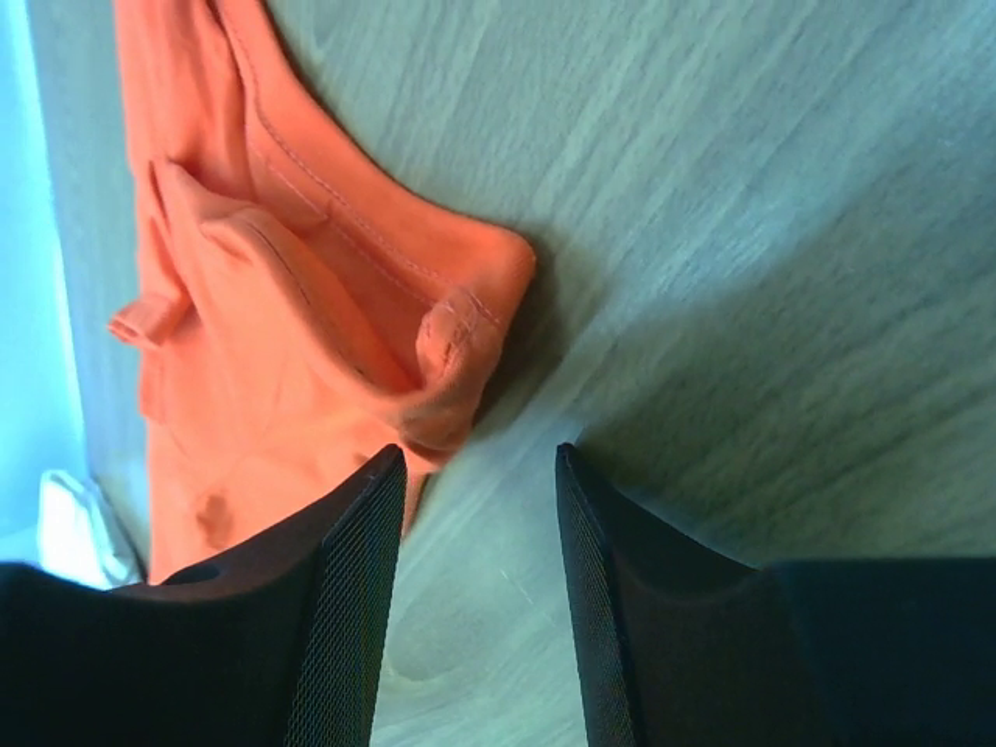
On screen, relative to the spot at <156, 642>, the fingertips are higher.
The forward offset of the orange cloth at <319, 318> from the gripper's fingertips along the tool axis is 3.1cm.
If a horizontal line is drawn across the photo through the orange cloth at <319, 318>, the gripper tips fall below it.
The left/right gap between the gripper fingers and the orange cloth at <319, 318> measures 4.0cm to the left.
